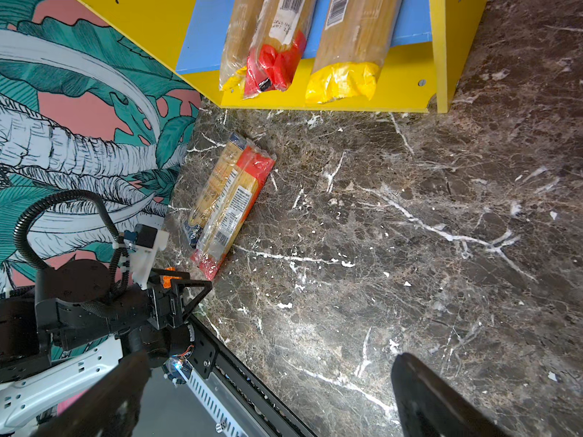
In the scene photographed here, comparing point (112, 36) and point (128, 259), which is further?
point (112, 36)

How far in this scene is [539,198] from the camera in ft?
1.010

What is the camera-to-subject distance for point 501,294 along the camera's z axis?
30.7cm

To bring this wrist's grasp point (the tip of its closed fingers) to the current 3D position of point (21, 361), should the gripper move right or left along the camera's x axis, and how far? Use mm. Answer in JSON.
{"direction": "left", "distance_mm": 296}

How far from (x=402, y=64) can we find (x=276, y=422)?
584mm

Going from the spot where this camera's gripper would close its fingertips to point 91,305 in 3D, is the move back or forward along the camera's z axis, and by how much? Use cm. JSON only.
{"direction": "forward", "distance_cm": 16.2}

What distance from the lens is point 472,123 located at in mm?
354

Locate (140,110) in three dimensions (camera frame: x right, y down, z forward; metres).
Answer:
(-0.405, -0.268, 0.623)

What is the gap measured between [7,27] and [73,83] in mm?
112

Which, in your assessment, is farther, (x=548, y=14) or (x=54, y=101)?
(x=54, y=101)

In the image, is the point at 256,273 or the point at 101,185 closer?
the point at 256,273

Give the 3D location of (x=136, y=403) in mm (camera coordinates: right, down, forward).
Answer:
(-56, 62, 81)

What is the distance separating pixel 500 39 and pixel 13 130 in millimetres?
839

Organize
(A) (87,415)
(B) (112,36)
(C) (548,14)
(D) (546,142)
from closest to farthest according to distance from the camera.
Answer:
(A) (87,415) → (D) (546,142) → (C) (548,14) → (B) (112,36)

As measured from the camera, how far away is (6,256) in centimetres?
48.0

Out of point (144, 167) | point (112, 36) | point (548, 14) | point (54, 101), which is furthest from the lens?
point (144, 167)

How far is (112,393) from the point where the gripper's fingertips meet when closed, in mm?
52

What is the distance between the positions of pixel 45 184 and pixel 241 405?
615 millimetres

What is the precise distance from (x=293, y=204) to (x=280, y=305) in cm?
17.9

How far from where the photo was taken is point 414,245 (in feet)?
1.183

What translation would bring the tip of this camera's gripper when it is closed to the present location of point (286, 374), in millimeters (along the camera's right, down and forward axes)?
(-2, 200, 325)

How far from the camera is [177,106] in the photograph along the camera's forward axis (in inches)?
27.64

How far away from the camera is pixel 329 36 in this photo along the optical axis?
0.922 feet

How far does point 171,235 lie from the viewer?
2.177 ft

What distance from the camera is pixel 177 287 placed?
1.176 ft

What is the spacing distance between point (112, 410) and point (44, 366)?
32.8cm

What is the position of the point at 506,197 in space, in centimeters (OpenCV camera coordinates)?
(25.6, -2.3, 32.2)
